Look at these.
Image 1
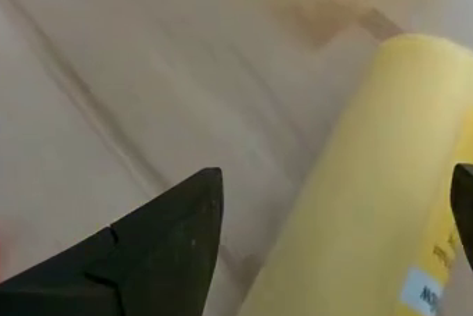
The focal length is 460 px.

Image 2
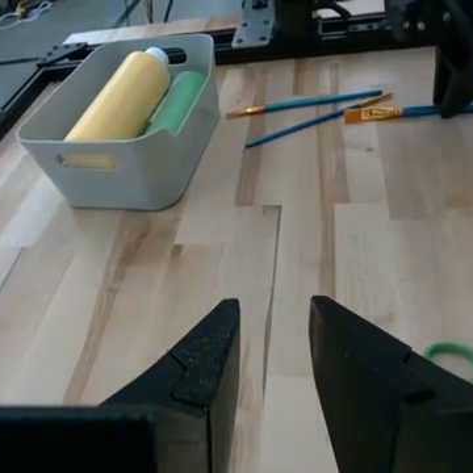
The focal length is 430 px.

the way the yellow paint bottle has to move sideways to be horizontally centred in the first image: left.
